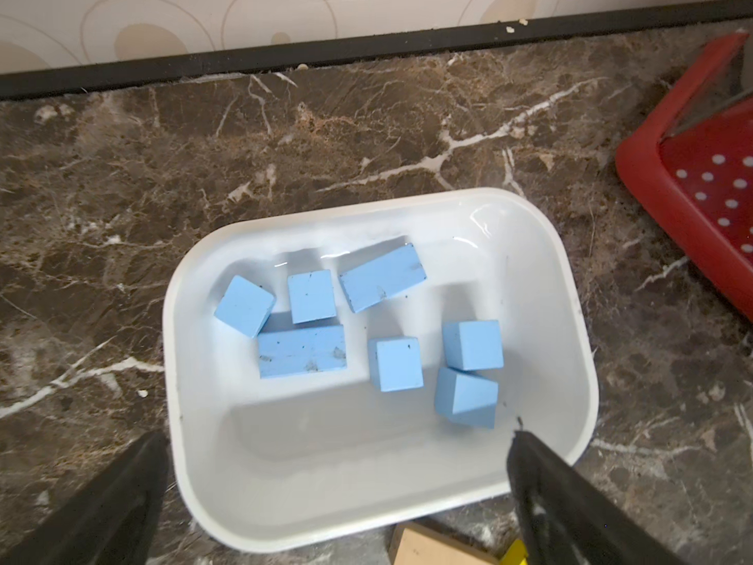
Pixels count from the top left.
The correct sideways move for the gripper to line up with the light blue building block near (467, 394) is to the right.
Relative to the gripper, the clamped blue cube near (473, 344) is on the right.
